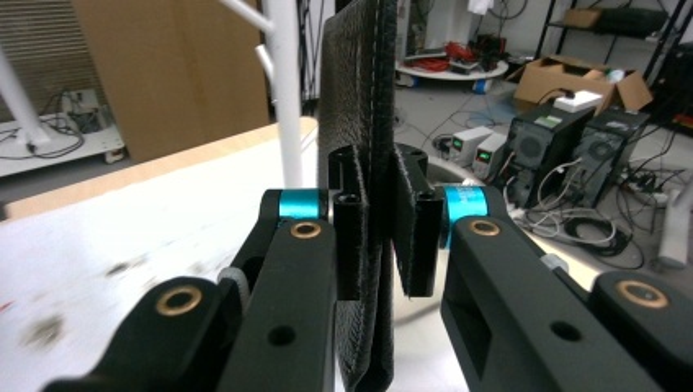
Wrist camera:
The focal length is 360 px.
[request] In this picture, how far from the camera is the wallet @ (360, 106)?
[reply] 0.11 m from the camera.
[request] Depth of the spot at (631, 31) from the viewer?
[reply] It's about 2.18 m away.
[request] Are the camera and the spot at (482, 69) separated by more than 6.8 m? Write 1 for yes and 0 for no.
[reply] 0
